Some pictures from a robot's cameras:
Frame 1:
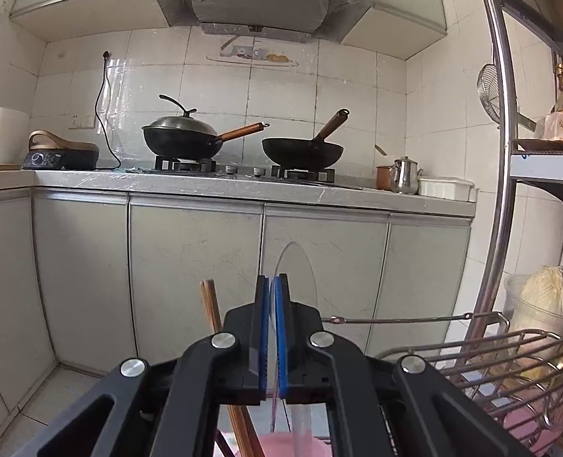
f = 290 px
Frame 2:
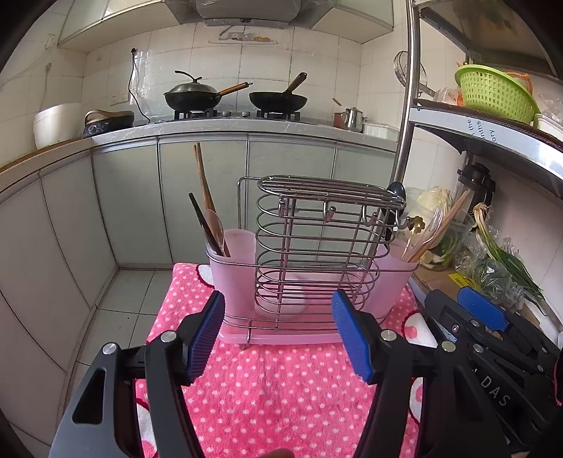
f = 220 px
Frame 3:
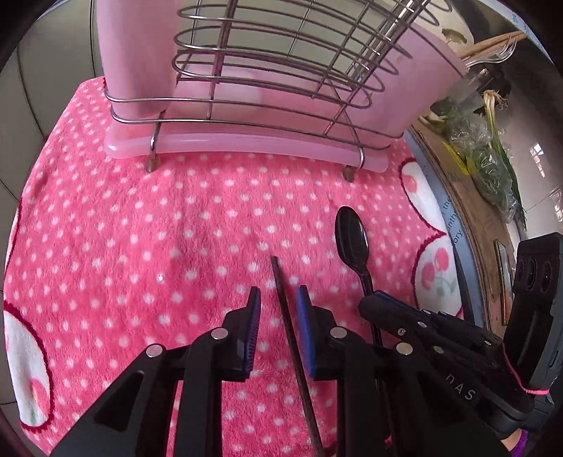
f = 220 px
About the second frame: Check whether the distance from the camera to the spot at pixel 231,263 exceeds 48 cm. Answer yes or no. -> no
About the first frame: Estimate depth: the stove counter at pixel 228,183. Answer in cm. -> I'd estimate 78.0 cm.
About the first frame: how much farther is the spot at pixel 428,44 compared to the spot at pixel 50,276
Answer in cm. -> Around 33.9 cm deeper.
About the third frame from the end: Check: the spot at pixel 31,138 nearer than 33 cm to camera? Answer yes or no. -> no
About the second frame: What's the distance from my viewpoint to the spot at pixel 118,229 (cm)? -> Approximately 90.2 cm.
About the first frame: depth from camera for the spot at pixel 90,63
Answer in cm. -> 110.6 cm.
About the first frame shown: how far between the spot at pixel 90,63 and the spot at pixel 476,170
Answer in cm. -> That's roughly 187.4 cm.
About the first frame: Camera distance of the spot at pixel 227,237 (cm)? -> The camera is 81.5 cm from the spot at pixel 227,237.
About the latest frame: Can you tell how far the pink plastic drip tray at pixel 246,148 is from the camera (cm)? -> It's about 15.0 cm away.
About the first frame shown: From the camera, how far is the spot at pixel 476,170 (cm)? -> About 91.1 cm.
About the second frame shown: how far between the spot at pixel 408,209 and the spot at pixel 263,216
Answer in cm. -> Around 67.3 cm, point to point.
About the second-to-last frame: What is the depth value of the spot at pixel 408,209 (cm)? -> 48.8 cm from the camera.
